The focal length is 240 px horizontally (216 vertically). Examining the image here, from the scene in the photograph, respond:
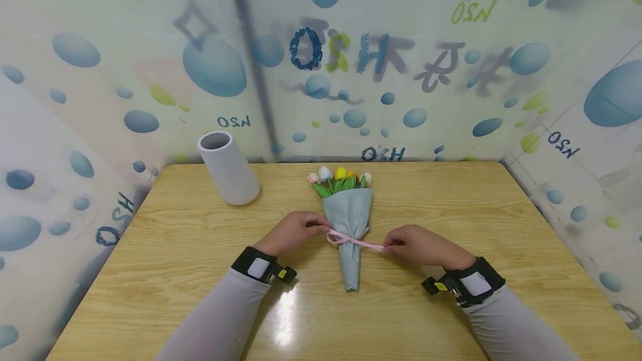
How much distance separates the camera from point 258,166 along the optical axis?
0.697m

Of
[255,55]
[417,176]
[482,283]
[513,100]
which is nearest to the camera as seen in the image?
[482,283]

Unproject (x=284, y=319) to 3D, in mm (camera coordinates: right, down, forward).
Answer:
(-279, 1056, 1619)

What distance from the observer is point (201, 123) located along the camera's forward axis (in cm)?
59.7

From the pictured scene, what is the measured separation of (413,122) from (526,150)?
0.326 m

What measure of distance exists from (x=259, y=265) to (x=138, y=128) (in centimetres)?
49.0

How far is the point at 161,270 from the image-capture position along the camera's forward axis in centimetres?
48.2

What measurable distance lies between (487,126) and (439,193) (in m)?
0.215

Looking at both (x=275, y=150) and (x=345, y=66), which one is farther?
(x=275, y=150)

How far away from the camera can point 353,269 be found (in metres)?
0.464

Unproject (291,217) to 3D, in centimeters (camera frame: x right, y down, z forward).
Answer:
(-6.6, 8.2, 46.0)

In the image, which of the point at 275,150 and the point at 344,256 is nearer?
the point at 344,256

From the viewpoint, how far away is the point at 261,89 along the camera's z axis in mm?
523

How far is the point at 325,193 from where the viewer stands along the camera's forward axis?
0.593 m

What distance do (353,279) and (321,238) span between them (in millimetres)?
119

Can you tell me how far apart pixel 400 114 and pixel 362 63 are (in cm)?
17.2

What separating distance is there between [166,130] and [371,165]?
1.833 ft

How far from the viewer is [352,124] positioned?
2.043 feet

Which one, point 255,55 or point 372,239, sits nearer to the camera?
point 255,55

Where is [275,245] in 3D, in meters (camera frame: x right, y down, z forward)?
(-0.089, 0.128, 0.419)

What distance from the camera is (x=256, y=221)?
0.566 meters

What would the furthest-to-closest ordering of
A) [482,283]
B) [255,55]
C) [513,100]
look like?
1. [513,100]
2. [255,55]
3. [482,283]

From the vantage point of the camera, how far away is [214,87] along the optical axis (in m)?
0.509
